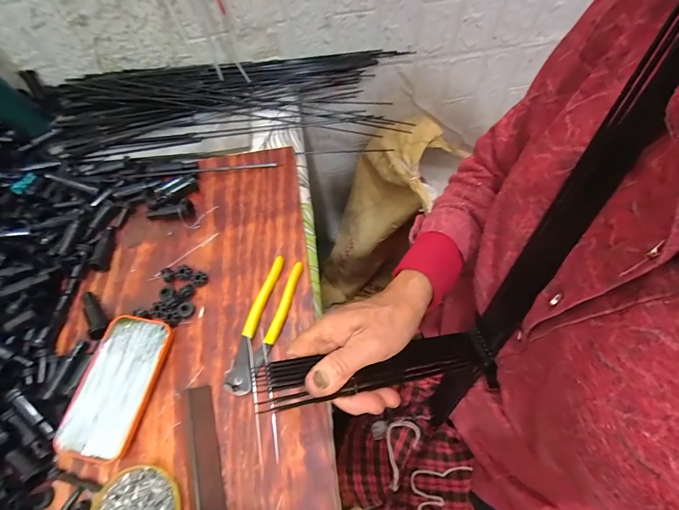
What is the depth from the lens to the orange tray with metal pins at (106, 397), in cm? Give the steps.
Opposite edges: (148, 319), (82, 459)
Actual span across the view: about 17.0 cm
Span in pixels = sqrt((148 - 82)^2 + (459 - 319)^2) = 155 px
Focal length: about 330 px
Distance = focal length * actual span / span in pixels = 330 * 17.0 / 155 = 36.2 cm
